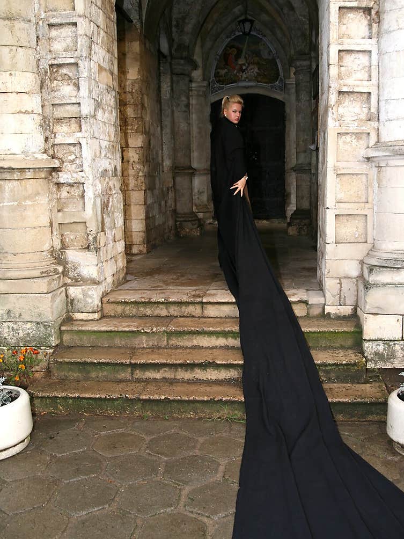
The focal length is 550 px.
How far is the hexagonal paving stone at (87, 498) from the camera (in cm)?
334.8
